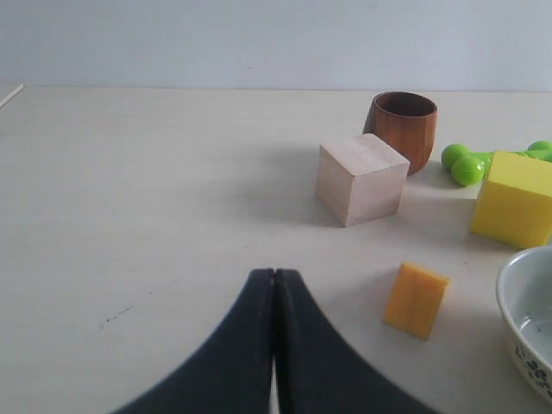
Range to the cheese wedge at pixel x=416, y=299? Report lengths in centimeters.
30.0
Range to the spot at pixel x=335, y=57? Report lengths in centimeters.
65.5
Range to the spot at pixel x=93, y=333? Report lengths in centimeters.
31.0
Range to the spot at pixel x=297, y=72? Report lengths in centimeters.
66.5
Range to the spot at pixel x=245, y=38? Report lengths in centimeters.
63.8
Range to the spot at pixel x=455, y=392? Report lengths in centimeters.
26.8
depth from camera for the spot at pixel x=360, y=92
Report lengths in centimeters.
67.4
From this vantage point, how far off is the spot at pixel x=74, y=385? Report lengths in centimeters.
27.9
